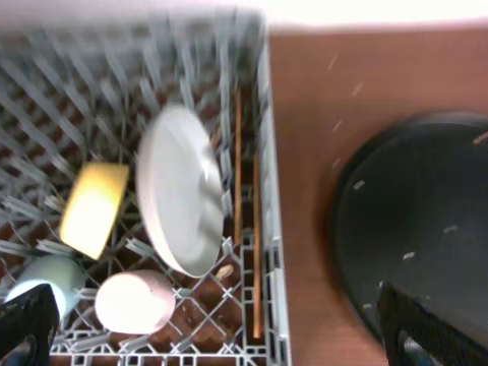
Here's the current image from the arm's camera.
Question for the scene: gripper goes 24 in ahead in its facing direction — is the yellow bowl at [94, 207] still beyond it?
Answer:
No
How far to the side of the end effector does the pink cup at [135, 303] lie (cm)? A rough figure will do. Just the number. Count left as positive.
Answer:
+8
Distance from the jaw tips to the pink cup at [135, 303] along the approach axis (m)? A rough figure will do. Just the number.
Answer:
0.17
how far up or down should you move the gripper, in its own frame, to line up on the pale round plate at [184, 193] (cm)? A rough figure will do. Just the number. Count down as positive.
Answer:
+11
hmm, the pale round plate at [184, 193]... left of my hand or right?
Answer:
left
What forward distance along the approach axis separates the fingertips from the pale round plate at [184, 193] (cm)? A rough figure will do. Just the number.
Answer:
27
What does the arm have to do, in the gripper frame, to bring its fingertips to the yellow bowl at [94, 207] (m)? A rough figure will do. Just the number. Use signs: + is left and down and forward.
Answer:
[+0.14, +0.12, +0.25]
